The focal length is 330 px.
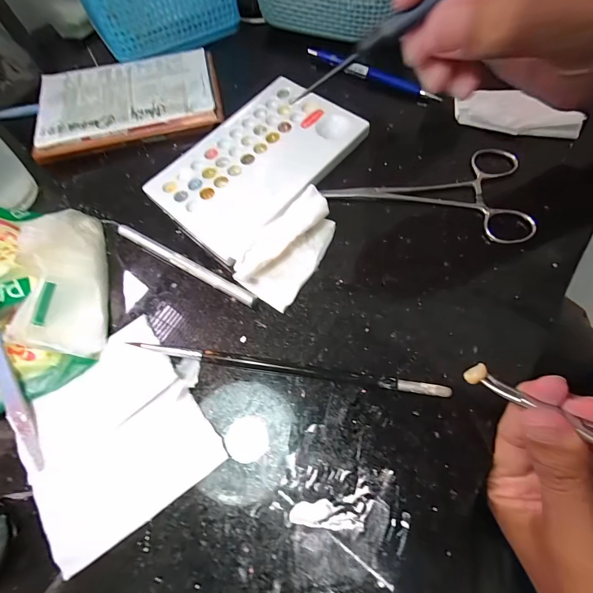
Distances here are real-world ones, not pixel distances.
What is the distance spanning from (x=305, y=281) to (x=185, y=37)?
27.7 cm

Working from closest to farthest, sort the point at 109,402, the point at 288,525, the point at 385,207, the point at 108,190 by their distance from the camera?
1. the point at 288,525
2. the point at 109,402
3. the point at 385,207
4. the point at 108,190

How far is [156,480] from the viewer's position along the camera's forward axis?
0.17 m

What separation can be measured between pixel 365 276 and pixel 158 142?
20.6cm

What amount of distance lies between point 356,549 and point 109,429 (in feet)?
0.48

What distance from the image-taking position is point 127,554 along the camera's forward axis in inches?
6.37

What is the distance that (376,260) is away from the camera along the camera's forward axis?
0.711 ft

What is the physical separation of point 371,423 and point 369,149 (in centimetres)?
20.0

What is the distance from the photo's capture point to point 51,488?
177mm

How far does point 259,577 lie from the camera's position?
15.5 cm

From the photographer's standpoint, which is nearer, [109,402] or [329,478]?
[329,478]

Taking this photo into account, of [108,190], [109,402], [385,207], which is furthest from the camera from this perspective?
[108,190]

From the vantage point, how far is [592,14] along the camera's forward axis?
0.11 m

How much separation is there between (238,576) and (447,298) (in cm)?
18.5

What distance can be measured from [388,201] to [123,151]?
0.725ft

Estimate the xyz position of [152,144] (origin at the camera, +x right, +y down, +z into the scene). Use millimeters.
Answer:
(-120, -127, 274)

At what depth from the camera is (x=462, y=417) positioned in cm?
17.6

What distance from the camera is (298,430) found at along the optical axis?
17.9cm

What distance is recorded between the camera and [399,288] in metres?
0.21

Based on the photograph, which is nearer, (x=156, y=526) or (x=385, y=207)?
(x=156, y=526)

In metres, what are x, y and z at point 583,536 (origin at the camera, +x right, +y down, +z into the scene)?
(0.108, 0.090, 0.123)

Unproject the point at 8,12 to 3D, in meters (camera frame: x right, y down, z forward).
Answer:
(-0.263, -0.259, 0.299)

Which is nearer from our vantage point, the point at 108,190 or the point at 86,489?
the point at 86,489
